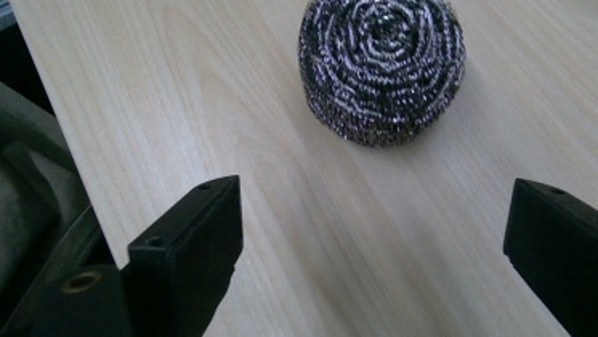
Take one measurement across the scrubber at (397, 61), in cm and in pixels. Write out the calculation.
True size ≈ 5.8 cm
Edge pixels: (299, 61), (464, 61)
Size in the image = 464 - 299 = 165 px
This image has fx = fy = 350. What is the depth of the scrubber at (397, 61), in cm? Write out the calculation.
Distance from the camera = focal length × true size / size in the image = 350 × 5.8 / 165 = 12.3 cm
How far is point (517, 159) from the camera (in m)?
0.142
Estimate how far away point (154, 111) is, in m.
0.158
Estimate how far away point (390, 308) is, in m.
0.133
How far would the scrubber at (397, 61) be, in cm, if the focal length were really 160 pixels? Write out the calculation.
Distance from the camera = focal length × true size / size in the image = 160 × 5.8 / 165 = 5.6 cm
